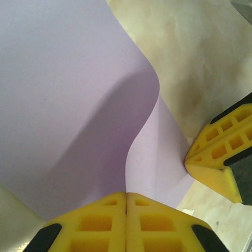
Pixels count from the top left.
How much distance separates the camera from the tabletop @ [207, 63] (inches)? 7 inches
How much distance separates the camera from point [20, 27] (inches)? 4 inches
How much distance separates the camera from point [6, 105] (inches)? 3 inches
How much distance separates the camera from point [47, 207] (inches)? 4 inches
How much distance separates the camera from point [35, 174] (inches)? 4 inches
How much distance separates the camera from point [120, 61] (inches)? 5 inches
